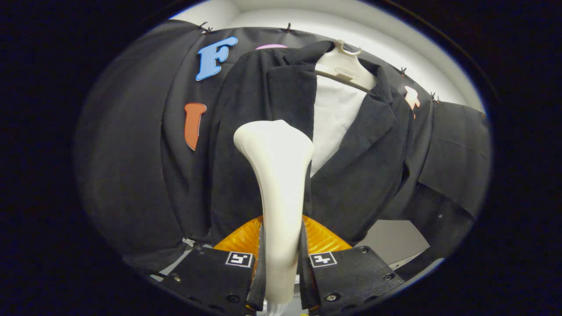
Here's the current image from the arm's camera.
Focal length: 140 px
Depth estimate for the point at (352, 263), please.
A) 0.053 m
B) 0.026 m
A
